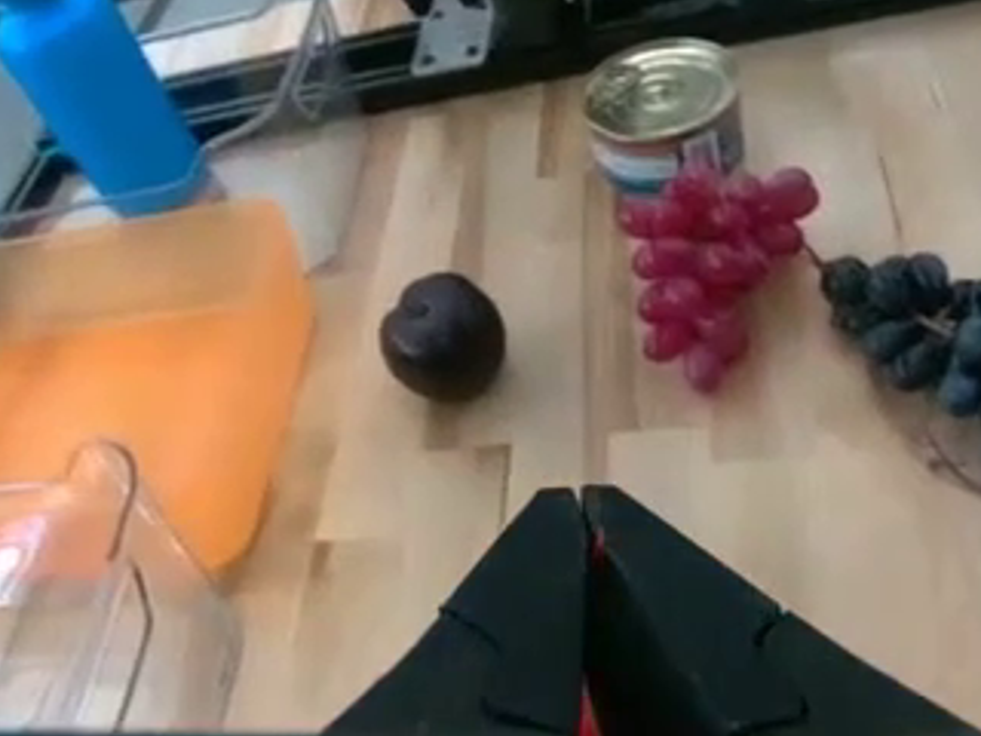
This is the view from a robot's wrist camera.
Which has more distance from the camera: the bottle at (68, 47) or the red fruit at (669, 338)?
The bottle is the more distant one.
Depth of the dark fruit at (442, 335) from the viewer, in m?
It's about 0.445 m away.
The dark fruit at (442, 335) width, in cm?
My estimate is 5.6 cm.
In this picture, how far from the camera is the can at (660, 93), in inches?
Approximately 20.6 in.
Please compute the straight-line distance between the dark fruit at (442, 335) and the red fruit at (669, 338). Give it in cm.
They're about 10.0 cm apart.
